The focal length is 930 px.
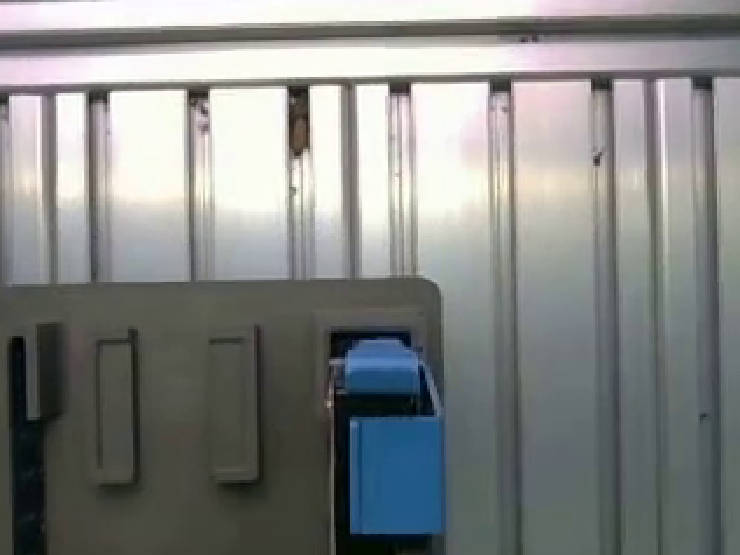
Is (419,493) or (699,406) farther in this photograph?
(699,406)

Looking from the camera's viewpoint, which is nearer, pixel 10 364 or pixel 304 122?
pixel 10 364

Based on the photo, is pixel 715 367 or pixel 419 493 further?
pixel 715 367

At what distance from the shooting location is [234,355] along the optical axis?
0.348 metres

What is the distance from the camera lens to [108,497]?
1.158 feet

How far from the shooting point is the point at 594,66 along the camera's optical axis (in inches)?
14.52

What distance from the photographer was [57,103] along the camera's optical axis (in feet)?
1.200

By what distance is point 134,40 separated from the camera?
0.373 metres

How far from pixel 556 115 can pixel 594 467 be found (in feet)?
0.459

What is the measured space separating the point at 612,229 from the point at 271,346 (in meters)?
0.142

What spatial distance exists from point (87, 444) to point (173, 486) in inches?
1.43

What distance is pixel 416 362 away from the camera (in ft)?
0.679

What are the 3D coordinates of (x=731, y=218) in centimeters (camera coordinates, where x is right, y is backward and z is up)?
(14.3, -37.0, 2.3)

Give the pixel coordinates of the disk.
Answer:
(398,467)

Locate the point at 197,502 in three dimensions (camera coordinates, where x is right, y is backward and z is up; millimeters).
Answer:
(-66, -353, -87)

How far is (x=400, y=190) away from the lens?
1.210ft

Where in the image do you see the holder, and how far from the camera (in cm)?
(164, 542), 35.3 cm

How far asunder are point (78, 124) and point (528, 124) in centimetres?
17.9

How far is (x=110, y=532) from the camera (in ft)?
1.158
